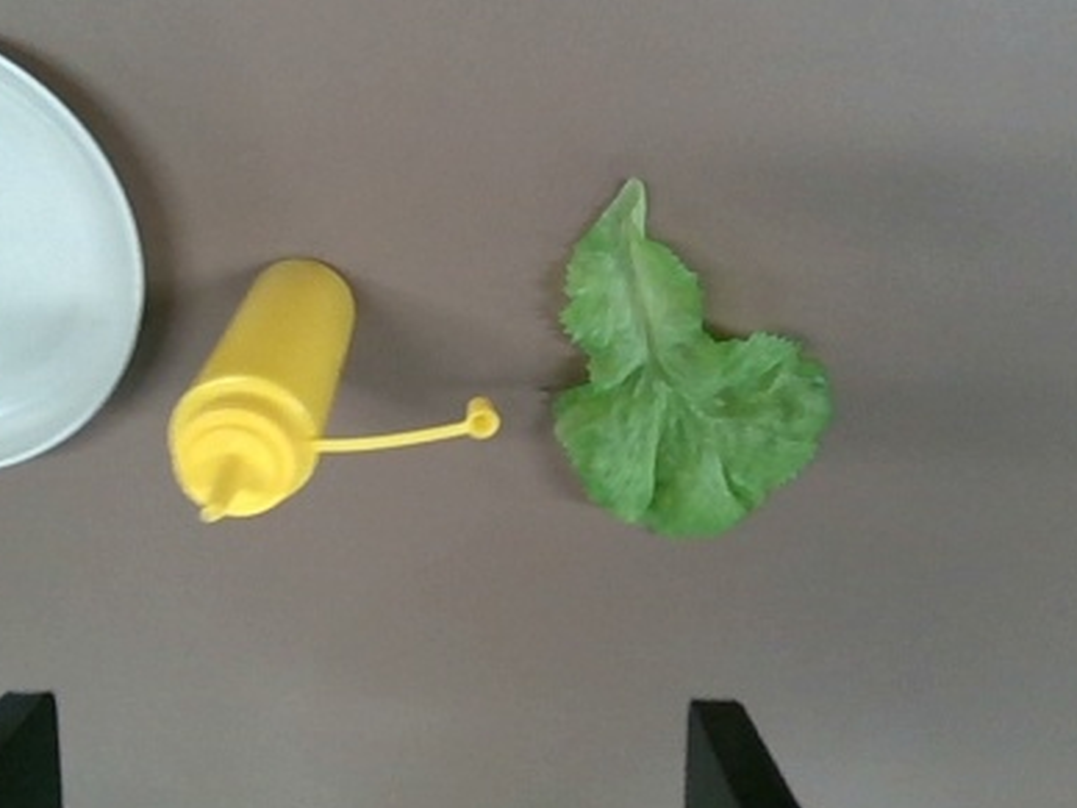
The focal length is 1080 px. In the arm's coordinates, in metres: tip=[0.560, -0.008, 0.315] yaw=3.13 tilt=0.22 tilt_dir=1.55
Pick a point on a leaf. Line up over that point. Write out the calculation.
Leaf: at (684, 404)
Spot straight below the gripper: (422, 230)
Offset right in the picture: about 0.114 m
Offset up in the picture: about -0.077 m
Picture right, in the arm's axes = (cos(yaw), sin(yaw)) = (cos(3.13), sin(3.13)) = (-1.000, 0.012)
Picture up, in the arm's axes = (-sin(yaw), cos(yaw)) = (-0.012, -1.000)
Move = offset right * picture right + offset up * picture up = 0.114 * (-1.000, 0.012) + (-0.077) * (-0.012, -1.000) = (-0.113, 0.078) m
New position = tip + move = (0.560, -0.008) + (-0.113, 0.078) = (0.447, 0.070) m
Distance to move = sqrt((-0.113)^2 + 0.078^2) = 0.137 m
Lined up before the move (within 0.02 m)? 0.137 >= 0.02, so no
